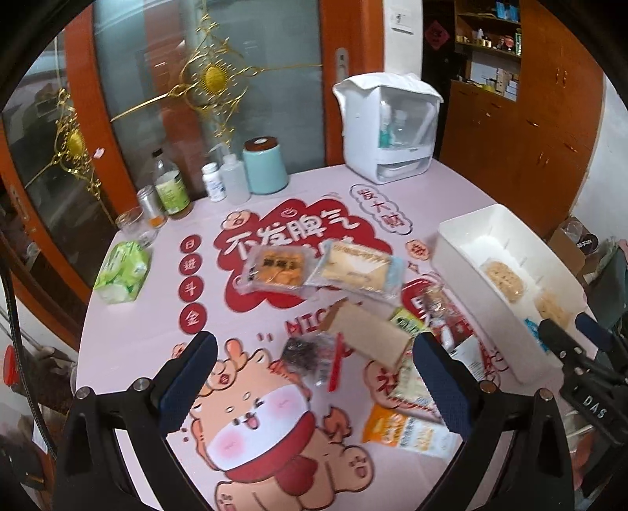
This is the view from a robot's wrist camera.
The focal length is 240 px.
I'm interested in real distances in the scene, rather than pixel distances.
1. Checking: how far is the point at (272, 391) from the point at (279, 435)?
6.4 cm
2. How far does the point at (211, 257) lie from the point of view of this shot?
47.4 cm
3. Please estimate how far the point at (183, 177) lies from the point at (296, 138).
36.4 cm
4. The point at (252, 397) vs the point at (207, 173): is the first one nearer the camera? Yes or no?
yes
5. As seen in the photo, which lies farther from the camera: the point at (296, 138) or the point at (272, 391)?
the point at (296, 138)
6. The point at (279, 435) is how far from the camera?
25.2 cm
